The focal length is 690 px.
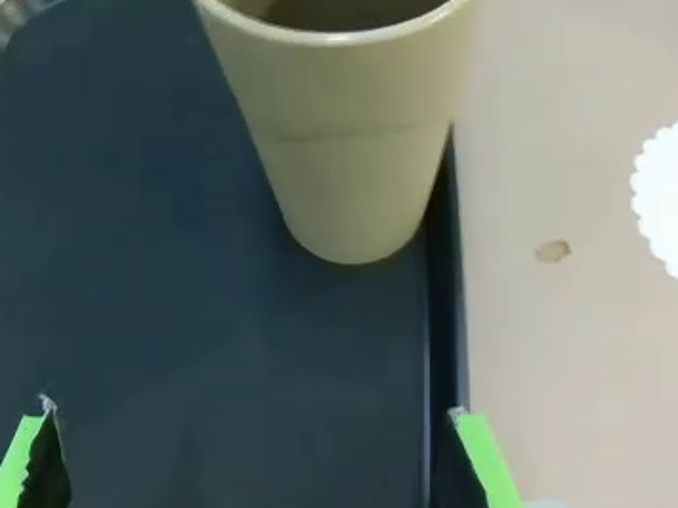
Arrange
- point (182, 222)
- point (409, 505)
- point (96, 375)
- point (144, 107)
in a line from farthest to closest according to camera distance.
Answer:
point (144, 107) → point (182, 222) → point (96, 375) → point (409, 505)

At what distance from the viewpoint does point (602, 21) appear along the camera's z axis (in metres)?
0.357

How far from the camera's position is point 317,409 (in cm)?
27.2

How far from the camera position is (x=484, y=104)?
0.336 metres

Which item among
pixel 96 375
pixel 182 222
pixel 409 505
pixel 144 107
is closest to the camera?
pixel 409 505

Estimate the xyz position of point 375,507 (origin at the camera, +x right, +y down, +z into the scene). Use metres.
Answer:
(0.016, 0.097, 0.254)

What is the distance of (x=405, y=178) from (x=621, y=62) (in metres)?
0.189

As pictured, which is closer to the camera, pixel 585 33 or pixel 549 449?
pixel 549 449

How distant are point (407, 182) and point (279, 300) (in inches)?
3.36

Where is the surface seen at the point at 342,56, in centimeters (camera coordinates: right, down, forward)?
(0.2, -4.6, 15.7)

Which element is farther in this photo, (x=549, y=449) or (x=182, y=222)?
(x=182, y=222)

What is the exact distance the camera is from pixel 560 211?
31.1cm

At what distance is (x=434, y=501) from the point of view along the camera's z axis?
10.09 inches

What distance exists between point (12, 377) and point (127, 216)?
0.302 ft

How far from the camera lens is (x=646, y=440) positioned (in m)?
0.267

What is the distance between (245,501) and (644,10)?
0.336 m

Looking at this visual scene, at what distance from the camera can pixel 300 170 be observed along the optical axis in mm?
225

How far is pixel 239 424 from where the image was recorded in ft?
0.888

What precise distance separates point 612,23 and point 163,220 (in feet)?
0.874

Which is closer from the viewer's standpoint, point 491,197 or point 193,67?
point 491,197

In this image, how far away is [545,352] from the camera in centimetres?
28.5

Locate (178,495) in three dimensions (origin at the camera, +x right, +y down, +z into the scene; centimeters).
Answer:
(-6.1, 9.6, 25.8)

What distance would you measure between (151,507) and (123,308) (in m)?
0.089
